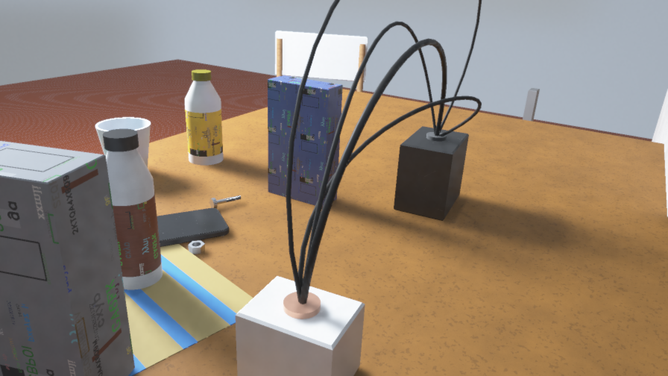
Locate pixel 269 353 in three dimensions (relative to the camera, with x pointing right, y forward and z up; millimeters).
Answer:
(-48, 376, -123)

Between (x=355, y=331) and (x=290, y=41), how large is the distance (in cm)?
206.1

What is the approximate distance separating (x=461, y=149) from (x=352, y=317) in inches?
15.12

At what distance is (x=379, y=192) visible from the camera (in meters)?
0.76

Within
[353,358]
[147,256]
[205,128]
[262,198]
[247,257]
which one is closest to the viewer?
[353,358]

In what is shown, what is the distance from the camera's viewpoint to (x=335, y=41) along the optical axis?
88.78 inches

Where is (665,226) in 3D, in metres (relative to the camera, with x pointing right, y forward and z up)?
(0.460, 0.701, -0.053)

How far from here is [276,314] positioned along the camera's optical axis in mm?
378

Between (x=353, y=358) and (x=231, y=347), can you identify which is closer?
(x=353, y=358)

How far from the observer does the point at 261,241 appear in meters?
0.61

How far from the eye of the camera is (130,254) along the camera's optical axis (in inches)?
19.35

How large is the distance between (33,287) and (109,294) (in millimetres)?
50

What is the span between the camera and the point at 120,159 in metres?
0.46

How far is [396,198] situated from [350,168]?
0.17 m

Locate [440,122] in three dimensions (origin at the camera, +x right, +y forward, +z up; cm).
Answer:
(14.2, 67.6, 8.7)

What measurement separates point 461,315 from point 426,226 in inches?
7.40

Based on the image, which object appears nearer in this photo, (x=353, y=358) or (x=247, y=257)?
(x=353, y=358)

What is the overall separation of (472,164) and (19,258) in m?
0.74

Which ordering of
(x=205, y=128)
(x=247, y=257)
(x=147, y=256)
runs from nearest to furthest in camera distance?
(x=147, y=256) < (x=247, y=257) < (x=205, y=128)

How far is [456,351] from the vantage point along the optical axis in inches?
17.60

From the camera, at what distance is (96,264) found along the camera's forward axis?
343 mm

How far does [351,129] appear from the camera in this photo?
3.501ft

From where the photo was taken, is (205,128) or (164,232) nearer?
(164,232)
